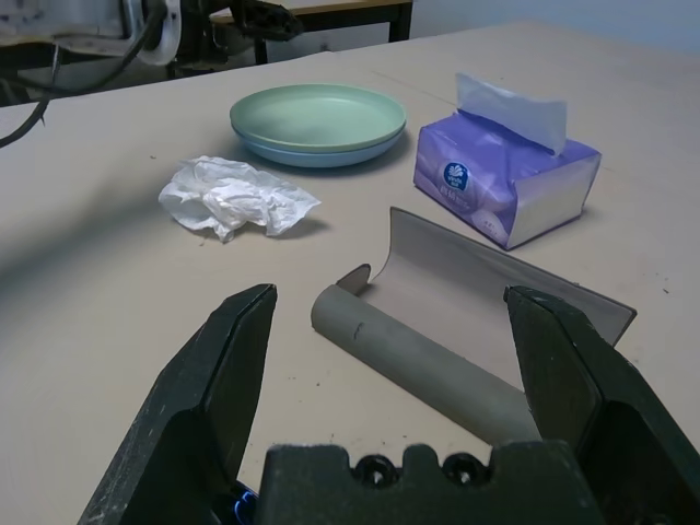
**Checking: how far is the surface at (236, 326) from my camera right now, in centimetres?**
It's roughly 9.8 cm from the lens.

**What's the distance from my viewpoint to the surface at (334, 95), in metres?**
0.535 m.

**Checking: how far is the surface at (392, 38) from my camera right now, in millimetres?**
Close to 1421 mm.

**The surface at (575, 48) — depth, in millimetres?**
The depth is 871 mm.

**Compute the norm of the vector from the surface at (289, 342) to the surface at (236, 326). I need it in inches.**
Close to 6.5 in.

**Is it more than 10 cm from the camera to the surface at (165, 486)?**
no

